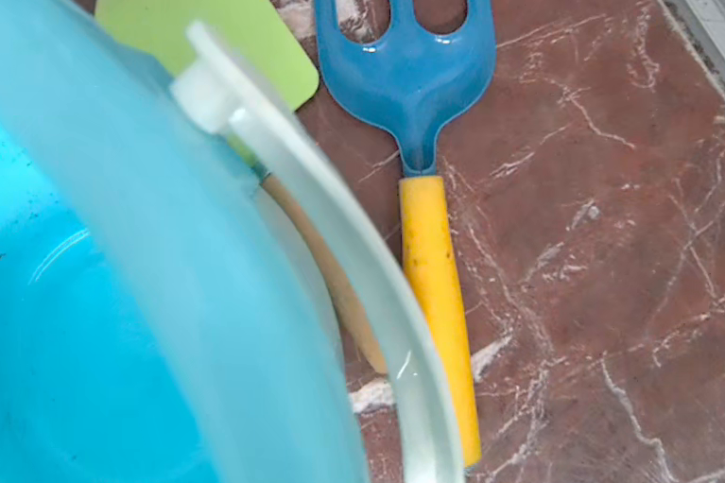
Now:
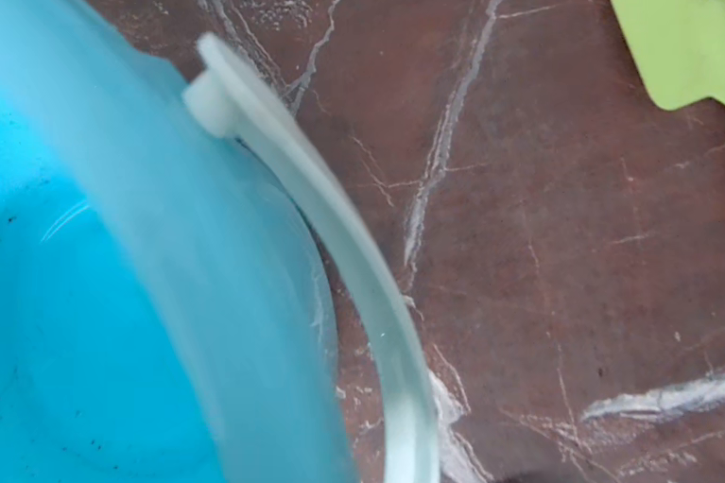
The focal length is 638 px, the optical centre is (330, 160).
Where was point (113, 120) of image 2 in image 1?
moved
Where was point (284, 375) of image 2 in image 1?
moved
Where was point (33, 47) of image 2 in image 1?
moved
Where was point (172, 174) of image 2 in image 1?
moved
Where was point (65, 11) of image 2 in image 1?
moved
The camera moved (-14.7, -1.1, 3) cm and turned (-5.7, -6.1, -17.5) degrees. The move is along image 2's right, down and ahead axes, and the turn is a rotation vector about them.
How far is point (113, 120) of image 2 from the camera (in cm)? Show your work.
Same point in image 1: it moved, so can't triangulate
Estimated depth ≈ 7.2 cm
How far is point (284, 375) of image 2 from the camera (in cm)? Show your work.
Same point in image 1: it moved, so can't triangulate
Estimated depth ≈ 7.2 cm
